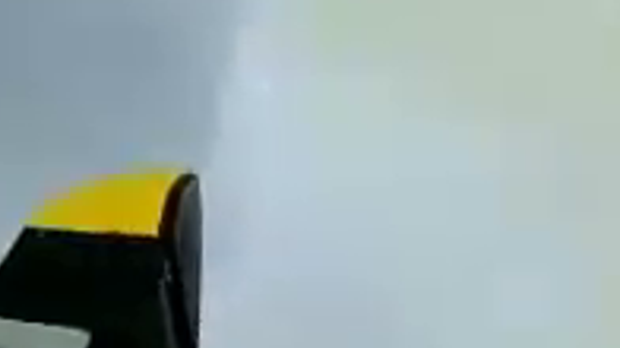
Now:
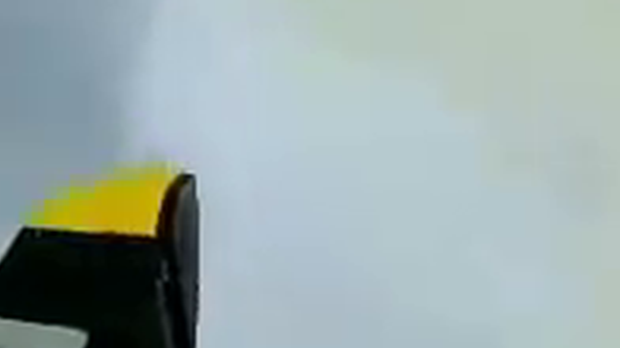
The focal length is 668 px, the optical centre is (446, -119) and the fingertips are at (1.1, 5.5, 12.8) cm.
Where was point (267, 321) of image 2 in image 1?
[278, 330]
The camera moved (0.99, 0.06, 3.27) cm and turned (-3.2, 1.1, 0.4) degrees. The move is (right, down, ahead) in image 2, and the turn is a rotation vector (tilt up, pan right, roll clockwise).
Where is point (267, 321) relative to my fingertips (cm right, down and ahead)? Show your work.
In image 1: (278, 330)
Lens distortion: too large to triangulate
Estimated depth ≈ 17.0 cm
Right of the camera ≈ -5.6 cm
Down from the camera ≈ 13.7 cm
Offset = (right, down, depth) − fingertips = (-5.6, 13.7, 17.0) − (1.1, 5.5, 12.8) = (-6.7, 8.2, 4.2) cm
Between the fingers? no
